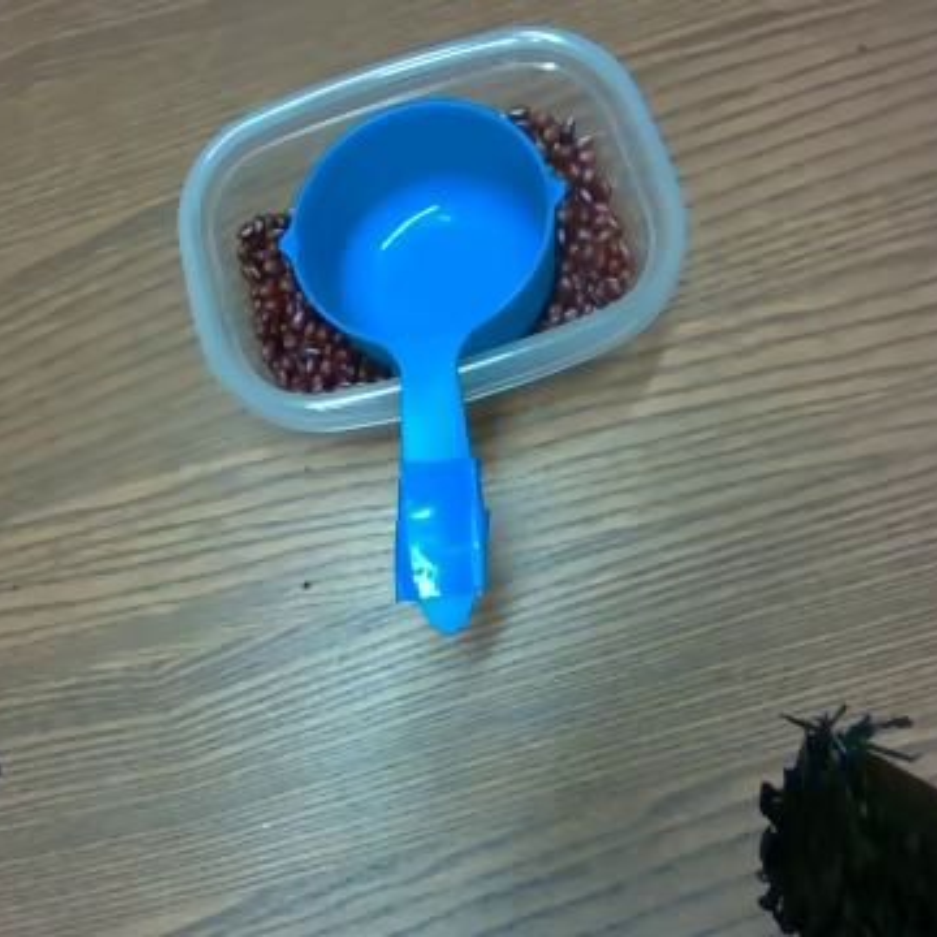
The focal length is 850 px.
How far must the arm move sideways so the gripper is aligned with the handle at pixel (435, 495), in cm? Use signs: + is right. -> 1.5
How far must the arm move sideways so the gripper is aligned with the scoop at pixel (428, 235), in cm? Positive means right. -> 1.6
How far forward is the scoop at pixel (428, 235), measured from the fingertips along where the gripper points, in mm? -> 250
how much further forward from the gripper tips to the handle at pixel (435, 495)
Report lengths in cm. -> 14.8
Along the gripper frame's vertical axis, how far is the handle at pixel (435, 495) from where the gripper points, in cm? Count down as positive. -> 3.9
